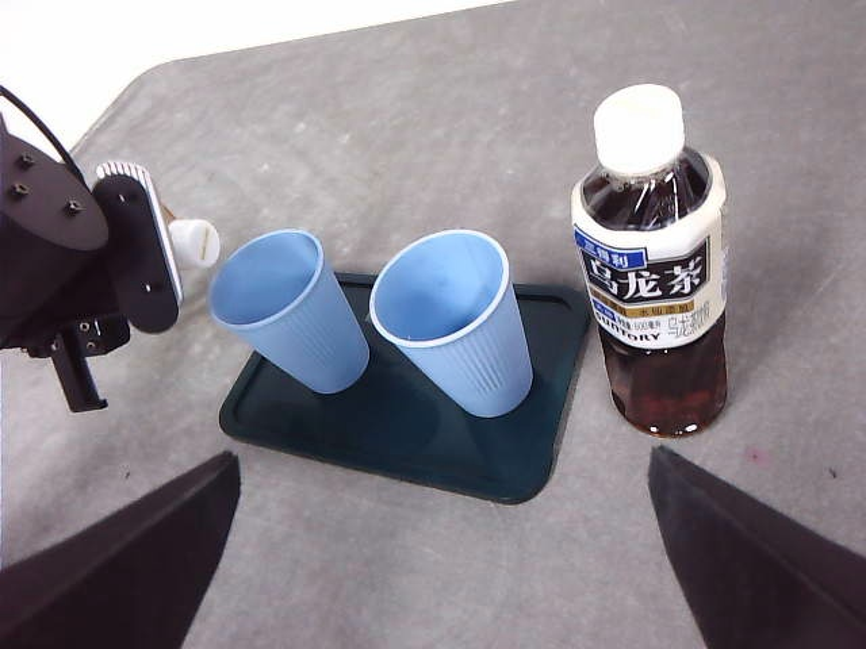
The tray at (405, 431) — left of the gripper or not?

yep

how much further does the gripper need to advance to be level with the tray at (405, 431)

0.262 meters

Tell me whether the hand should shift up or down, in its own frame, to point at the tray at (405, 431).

down

